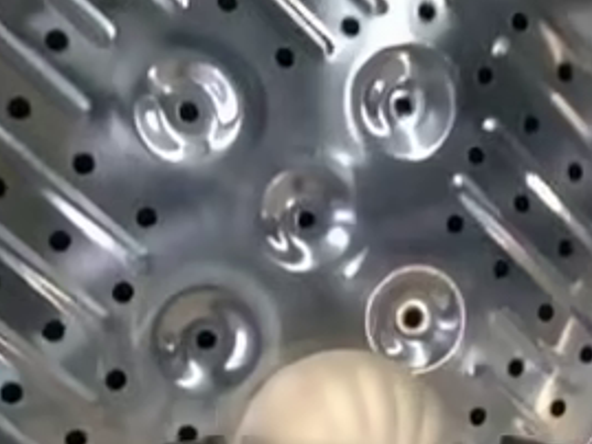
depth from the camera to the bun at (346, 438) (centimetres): 22
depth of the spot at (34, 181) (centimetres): 24
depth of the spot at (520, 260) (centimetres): 27
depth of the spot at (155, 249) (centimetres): 25
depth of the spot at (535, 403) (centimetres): 26
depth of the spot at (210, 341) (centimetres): 25
